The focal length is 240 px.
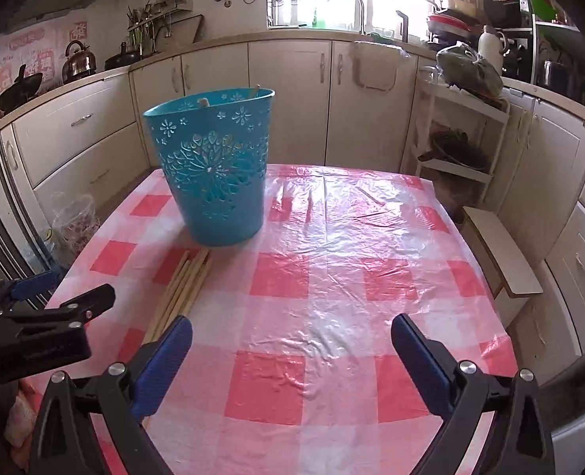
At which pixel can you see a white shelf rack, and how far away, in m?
[460,143], 0.797 m

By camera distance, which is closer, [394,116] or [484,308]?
[484,308]

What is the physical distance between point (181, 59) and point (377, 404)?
1.412m

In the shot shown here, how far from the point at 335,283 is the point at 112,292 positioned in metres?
0.197

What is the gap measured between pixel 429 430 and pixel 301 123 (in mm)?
1148

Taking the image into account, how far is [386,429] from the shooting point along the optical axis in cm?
11.9

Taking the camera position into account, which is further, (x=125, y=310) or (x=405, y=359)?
(x=125, y=310)

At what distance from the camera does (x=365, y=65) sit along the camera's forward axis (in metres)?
0.713

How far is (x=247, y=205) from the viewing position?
249 millimetres

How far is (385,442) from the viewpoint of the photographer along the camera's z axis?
0.111 meters

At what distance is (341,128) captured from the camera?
1.016 metres

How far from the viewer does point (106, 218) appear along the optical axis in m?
1.068

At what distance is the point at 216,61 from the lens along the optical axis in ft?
2.922

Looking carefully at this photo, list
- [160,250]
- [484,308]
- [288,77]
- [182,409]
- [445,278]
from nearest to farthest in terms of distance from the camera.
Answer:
[182,409], [484,308], [445,278], [160,250], [288,77]

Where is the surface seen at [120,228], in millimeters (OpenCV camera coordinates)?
(-250, -17, 288)

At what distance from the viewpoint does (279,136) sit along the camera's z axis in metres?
1.108

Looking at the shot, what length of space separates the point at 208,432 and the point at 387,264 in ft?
0.756

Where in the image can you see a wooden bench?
[504, 257]

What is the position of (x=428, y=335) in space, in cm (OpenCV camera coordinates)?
(12.0, 8.5, 17.7)
